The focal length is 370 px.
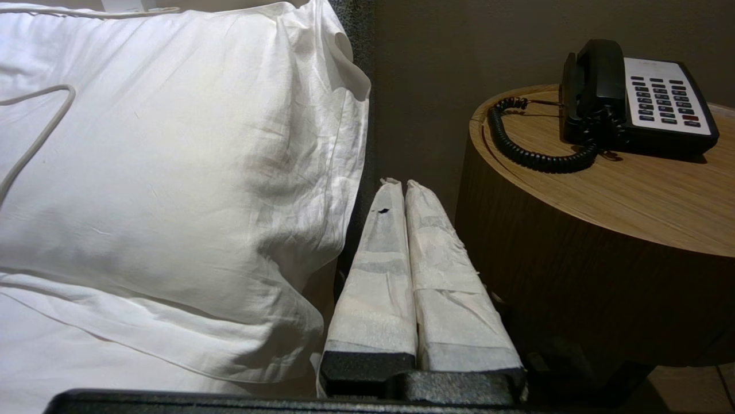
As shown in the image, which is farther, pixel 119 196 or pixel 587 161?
pixel 587 161

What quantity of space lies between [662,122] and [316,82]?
38.7cm

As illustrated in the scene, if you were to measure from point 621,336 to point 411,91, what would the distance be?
527mm

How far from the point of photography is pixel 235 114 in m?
0.318

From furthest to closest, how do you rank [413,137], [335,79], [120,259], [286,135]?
1. [413,137]
2. [335,79]
3. [286,135]
4. [120,259]

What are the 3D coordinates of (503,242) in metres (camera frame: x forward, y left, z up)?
(0.407, -0.146, -0.033)

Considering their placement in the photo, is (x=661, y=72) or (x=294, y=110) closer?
(x=294, y=110)

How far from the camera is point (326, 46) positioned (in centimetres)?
40.0

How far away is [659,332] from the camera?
0.345 meters

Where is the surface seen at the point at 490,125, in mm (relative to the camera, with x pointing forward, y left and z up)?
(460, -150, 106)

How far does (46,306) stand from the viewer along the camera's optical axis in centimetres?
25.5

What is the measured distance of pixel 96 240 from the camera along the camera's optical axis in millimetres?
258

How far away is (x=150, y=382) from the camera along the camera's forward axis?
0.779 feet

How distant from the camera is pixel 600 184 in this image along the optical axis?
0.376 metres

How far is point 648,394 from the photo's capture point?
0.771m

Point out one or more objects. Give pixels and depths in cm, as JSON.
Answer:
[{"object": "pillow", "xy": [172, 173], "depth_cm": 27.6}]

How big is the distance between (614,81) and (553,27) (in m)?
0.270

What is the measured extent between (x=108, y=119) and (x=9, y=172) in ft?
0.250
